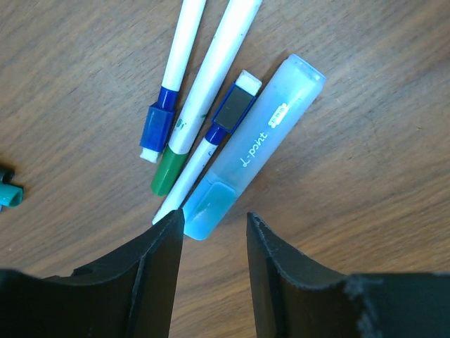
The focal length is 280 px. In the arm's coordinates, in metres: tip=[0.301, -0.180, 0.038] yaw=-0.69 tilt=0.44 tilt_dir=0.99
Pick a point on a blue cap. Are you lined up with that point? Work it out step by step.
Blue cap: at (156, 126)
Where the gripper would land: (215, 208)
Error right in the picture: about -0.030 m
Error up in the picture: about 0.047 m
Picture right, in the arm's axes = (cos(yaw), sin(yaw)) = (cos(-0.69), sin(-0.69)) = (0.771, -0.637)
Picture up, in the arm's axes = (-sin(yaw), cos(yaw)) = (0.637, 0.771)
Move = error right * picture right + error up * picture up = -0.030 * (0.771, -0.637) + 0.047 * (0.637, 0.771) = (0.007, 0.055) m
Target = tip + move = (0.301, -0.180) + (0.007, 0.055) = (0.308, -0.125) m
Distance to move = sqrt(0.007^2 + 0.055^2) = 0.055 m
Lined up (within 0.02 m)? 0.055 >= 0.02, so no
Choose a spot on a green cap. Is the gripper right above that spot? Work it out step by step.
Green cap: at (167, 171)
Where the gripper would land: (215, 208)
Error right in the picture: about -0.027 m
Error up in the picture: about 0.020 m
Picture right, in the arm's axes = (cos(yaw), sin(yaw)) = (cos(-0.69), sin(-0.69)) = (0.771, -0.637)
Picture up, in the arm's axes = (-sin(yaw), cos(yaw)) = (0.637, 0.771)
Move = error right * picture right + error up * picture up = -0.027 * (0.771, -0.637) + 0.020 * (0.637, 0.771) = (-0.008, 0.033) m
Target = tip + move = (0.301, -0.180) + (-0.008, 0.033) = (0.293, -0.147) m
Distance to move = sqrt((-0.008)^2 + 0.033^2) = 0.034 m
Lined up (within 0.02 m)? 0.034 >= 0.02, so no
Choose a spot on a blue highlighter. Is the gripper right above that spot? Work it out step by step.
Blue highlighter: at (260, 141)
Where the gripper would land: (215, 208)
Error right in the picture: about 0.024 m
Error up in the picture: about 0.040 m
Picture right, in the arm's axes = (cos(yaw), sin(yaw)) = (cos(-0.69), sin(-0.69)) = (0.771, -0.637)
Picture up, in the arm's axes = (-sin(yaw), cos(yaw)) = (0.637, 0.771)
Move = error right * picture right + error up * picture up = 0.024 * (0.771, -0.637) + 0.040 * (0.637, 0.771) = (0.044, 0.016) m
Target = tip + move = (0.301, -0.180) + (0.044, 0.016) = (0.345, -0.164) m
Distance to move = sqrt(0.044^2 + 0.016^2) = 0.047 m
Lined up (within 0.02 m)? 0.047 >= 0.02, so no
